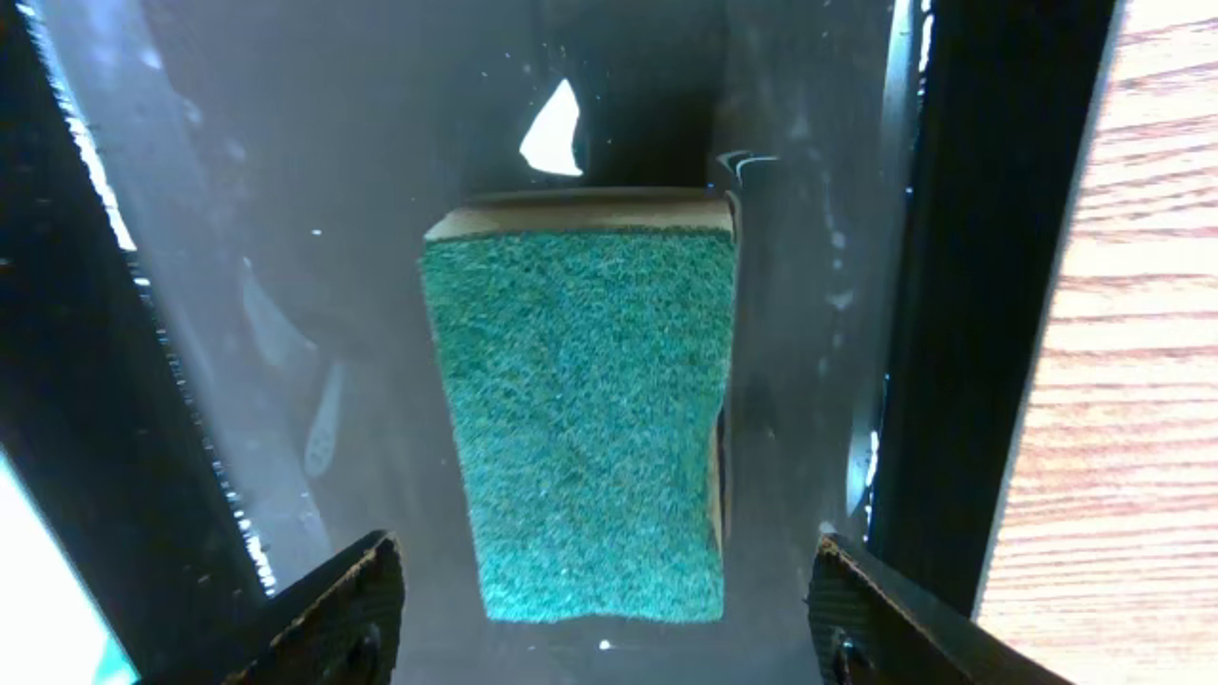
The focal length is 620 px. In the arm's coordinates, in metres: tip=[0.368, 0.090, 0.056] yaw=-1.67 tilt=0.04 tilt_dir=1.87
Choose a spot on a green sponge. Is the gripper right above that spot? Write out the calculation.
Green sponge: pixel (581, 314)
Where the gripper would land: (610, 447)
Offset right in the image ≈ -0.005 m
Offset up in the image ≈ 0.028 m
Image right, in the arm's axes = (cos(yaw), sin(yaw)) = (cos(-1.67), sin(-1.67)) = (-0.099, -0.995)
Image up, in the arm's axes = (-sin(yaw), cos(yaw)) = (0.995, -0.099)
Move = offset right · image right + offset up · image up = -0.005 · (-0.099, -0.995) + 0.028 · (0.995, -0.099) = (0.028, 0.002) m
Target = tip + move = (0.368, 0.090) + (0.028, 0.002) = (0.396, 0.092) m
Length of the move = √(0.028² + 0.002²) = 0.028 m
Lined up (within 0.02 m)? 0.028 ≥ 0.02, so no
